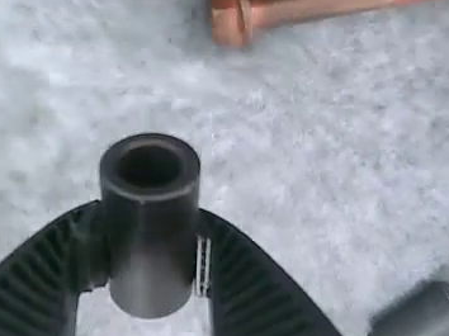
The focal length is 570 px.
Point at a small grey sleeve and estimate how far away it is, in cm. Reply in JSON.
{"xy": [419, 325], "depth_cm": 19.4}
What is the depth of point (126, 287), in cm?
12.1
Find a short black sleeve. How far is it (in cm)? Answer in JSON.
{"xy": [149, 206], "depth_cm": 10.5}
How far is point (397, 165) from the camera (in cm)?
18.1
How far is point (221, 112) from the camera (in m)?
0.172
